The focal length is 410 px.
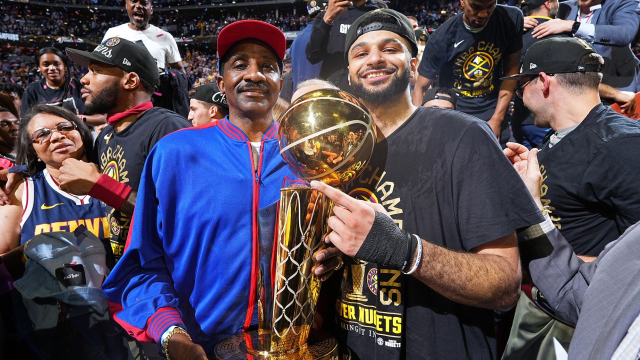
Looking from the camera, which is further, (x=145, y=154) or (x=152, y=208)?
(x=145, y=154)

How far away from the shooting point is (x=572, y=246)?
7.71 feet

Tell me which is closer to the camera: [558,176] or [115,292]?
[115,292]

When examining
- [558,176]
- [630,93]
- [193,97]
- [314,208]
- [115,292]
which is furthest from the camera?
[193,97]

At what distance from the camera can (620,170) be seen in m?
2.09

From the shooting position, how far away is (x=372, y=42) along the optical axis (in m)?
1.54

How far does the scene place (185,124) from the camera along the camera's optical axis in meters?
2.82

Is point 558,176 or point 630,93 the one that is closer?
point 558,176

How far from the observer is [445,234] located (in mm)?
1456

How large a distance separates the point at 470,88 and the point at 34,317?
4.00m

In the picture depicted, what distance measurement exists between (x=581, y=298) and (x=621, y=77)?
3.49 m

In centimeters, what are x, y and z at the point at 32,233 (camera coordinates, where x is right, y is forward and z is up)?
(-191, 274, -36)

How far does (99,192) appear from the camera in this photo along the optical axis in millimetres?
2408

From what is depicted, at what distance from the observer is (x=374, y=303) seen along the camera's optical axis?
1.45 metres

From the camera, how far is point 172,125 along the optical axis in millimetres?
2744

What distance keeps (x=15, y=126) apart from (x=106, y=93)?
6.76 ft

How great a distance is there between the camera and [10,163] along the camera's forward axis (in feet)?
11.8

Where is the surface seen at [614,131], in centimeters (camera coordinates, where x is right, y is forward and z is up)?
(159, 222, 26)

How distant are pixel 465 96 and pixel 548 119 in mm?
1556

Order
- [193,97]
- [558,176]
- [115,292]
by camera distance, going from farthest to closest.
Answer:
1. [193,97]
2. [558,176]
3. [115,292]

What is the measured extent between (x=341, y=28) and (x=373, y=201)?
2.68 m

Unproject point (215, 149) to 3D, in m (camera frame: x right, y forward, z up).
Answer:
(-0.43, 1.70, 0.13)

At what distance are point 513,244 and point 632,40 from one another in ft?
13.5
